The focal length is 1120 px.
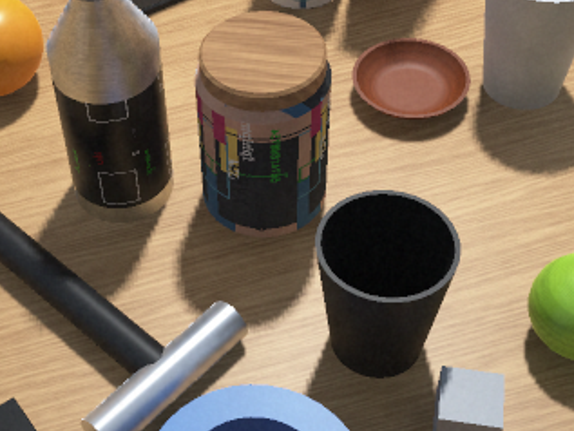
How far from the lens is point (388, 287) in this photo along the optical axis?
2.259ft

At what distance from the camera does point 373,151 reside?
78.5cm

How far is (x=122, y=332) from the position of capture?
657mm

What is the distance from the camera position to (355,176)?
2.528 feet

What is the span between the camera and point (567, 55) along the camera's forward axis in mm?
773

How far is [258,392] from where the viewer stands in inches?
23.91

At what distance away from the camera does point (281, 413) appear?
1.967ft

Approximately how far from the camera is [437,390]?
2.140 ft

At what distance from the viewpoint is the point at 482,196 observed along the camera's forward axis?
2.494 feet
